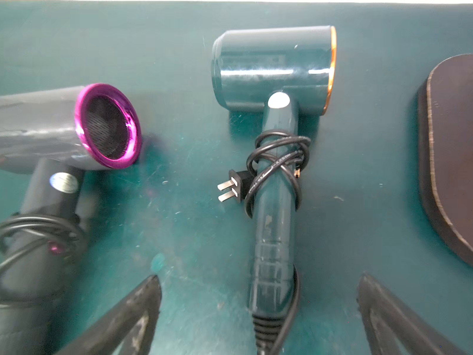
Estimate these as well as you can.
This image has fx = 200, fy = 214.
The remaining forward travel before the fingers are even with the grey hair dryer at (57,133) is 108 millimetres.
The approach depth from the fingertips to the two-pronged plug is about 95 millimetres.
The off-center distance of the grey hair dryer at (57,133) from the gripper centerline is 178 millimetres to the left.
